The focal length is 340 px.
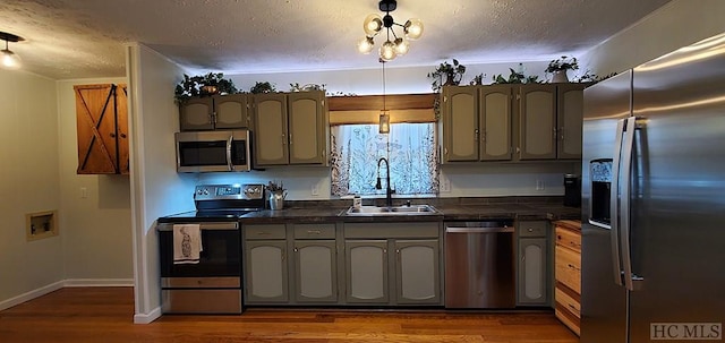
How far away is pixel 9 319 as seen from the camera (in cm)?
300

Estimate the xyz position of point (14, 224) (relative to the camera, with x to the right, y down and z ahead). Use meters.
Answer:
(-3.42, 0.52, 3.34)

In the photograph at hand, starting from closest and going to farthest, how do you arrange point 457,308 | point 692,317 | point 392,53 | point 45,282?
1. point 692,317
2. point 392,53
3. point 457,308
4. point 45,282

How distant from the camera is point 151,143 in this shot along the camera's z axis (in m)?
2.92

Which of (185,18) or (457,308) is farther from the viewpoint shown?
(457,308)

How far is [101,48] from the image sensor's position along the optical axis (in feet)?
9.43

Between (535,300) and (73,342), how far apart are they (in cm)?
366

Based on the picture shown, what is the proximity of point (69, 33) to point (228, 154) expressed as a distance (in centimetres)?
143

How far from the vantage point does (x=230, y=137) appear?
127 inches

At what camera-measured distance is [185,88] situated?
3.29 metres

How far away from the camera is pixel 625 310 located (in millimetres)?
1466

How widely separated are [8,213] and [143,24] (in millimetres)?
2511

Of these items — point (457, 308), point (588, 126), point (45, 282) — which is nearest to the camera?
point (588, 126)

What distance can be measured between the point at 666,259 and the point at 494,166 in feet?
7.44

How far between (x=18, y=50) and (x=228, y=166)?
192cm

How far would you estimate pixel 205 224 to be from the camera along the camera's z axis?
2.95 metres

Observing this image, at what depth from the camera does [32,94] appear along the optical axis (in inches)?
139

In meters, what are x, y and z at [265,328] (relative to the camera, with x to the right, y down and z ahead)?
(-0.78, 1.26, 2.73)

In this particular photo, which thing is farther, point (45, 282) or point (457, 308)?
point (45, 282)

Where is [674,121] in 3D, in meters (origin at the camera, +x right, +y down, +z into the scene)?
(1.13, -0.18, 1.23)

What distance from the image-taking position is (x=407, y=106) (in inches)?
135

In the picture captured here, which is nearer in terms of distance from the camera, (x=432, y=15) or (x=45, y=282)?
(x=432, y=15)

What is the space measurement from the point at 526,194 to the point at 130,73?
12.4 ft
